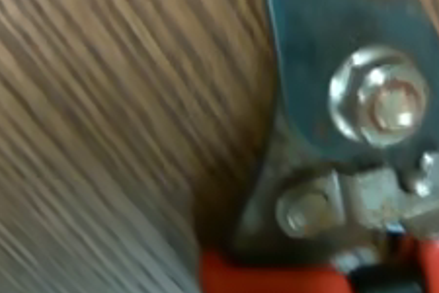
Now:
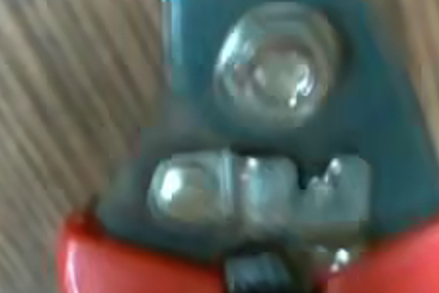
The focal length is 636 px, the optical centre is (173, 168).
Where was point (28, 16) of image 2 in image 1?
out of view
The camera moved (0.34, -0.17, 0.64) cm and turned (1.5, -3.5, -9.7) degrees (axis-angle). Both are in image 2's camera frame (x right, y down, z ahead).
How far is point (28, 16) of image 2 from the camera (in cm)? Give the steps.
Same point in image 1: out of view, so can't triangulate
Depth by eye ≈ 7.5 cm
